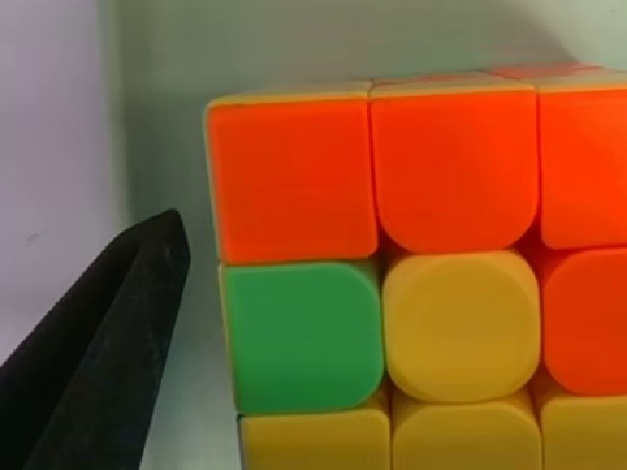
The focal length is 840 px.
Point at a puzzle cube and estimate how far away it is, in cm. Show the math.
Pixel: (461, 322)
Edge pixels: (384, 332), (540, 323)
Size in the image = sqrt((540 - 384)^2 + (332 - 323)^2) = 156 px
Real size ≈ 1.9 cm
Distance from the camera = focal length * real size / size in the image = 840 * 1.9 / 156 = 10.2 cm
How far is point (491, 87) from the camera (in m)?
0.093
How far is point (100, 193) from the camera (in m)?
0.151
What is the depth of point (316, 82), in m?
0.139
